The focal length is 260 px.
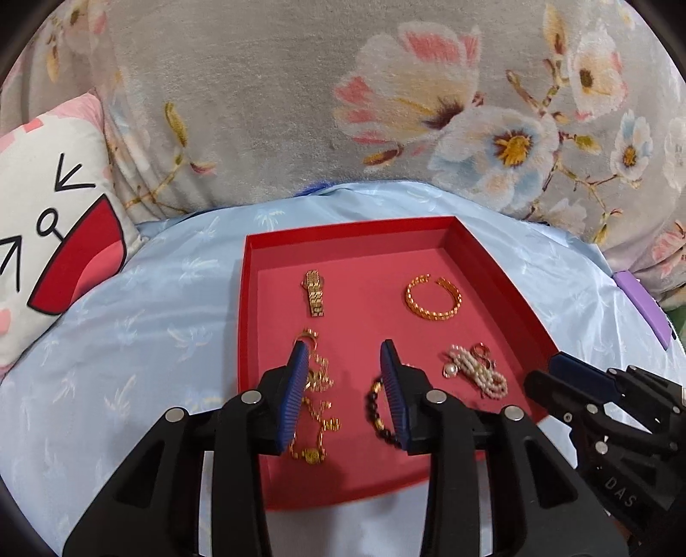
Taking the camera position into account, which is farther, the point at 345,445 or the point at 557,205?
the point at 557,205

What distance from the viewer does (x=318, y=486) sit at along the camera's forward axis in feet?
0.442

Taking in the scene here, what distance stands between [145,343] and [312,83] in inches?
13.32

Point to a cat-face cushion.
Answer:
(52, 240)

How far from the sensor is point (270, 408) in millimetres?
74

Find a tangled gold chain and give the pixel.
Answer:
[311,453]

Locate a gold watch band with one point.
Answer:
(314, 292)

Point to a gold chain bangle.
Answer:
(434, 297)

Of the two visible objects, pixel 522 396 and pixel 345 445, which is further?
pixel 522 396

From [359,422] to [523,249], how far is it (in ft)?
1.067

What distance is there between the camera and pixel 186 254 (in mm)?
279

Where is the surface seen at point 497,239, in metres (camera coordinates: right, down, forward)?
(0.217, -0.054, 0.323)

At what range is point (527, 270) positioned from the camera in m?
0.299

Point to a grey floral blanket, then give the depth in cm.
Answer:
(300,107), 27.2 cm

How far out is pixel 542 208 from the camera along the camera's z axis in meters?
0.373

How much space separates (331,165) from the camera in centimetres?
34.1

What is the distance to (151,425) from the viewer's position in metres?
0.145

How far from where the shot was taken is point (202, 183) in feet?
1.100

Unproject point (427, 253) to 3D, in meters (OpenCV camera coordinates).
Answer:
(0.104, -0.030, 0.313)

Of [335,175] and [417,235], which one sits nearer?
[417,235]

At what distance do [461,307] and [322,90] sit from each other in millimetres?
294

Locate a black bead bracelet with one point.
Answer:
(375,411)

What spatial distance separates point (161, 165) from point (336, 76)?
286 mm
